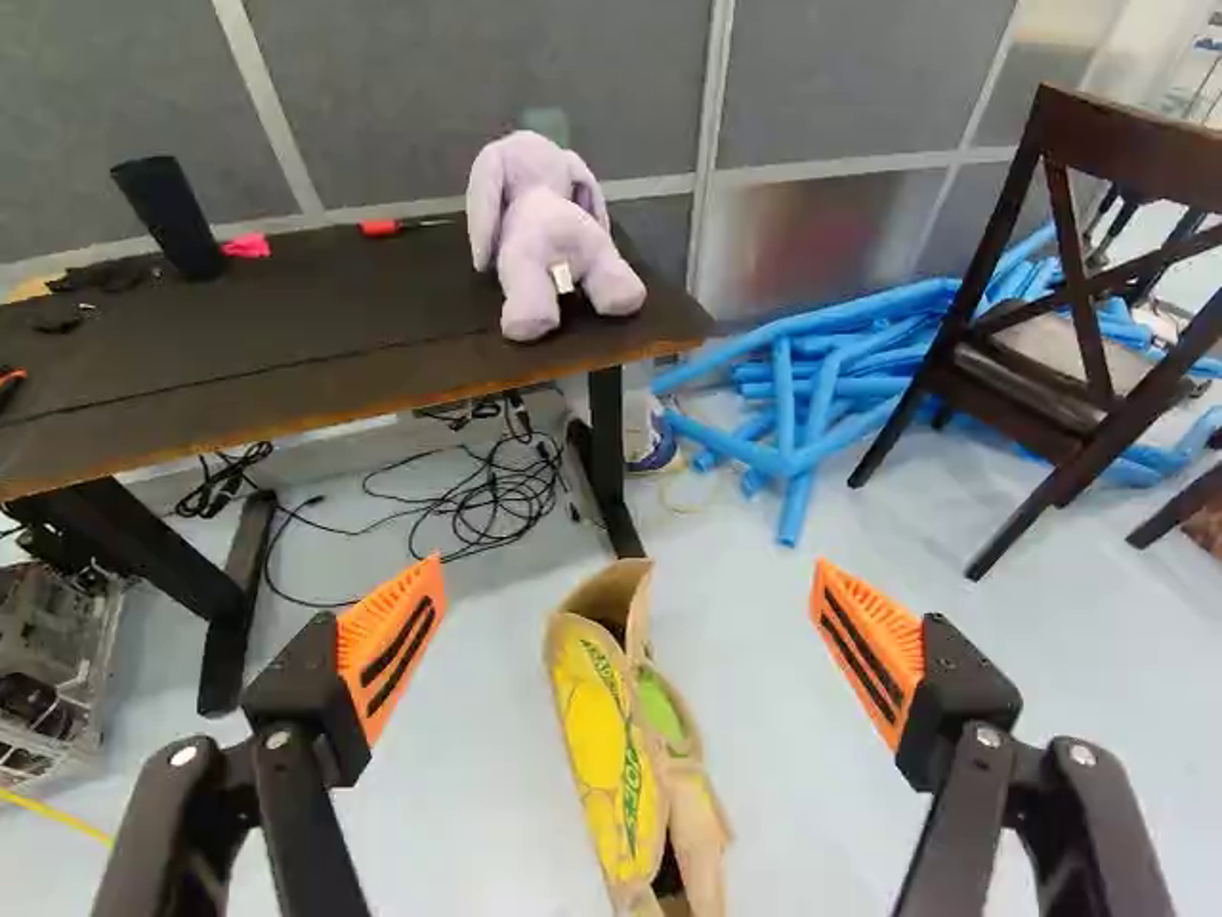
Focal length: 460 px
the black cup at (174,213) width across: 8 cm
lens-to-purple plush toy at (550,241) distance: 57 cm
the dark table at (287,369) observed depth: 57 cm
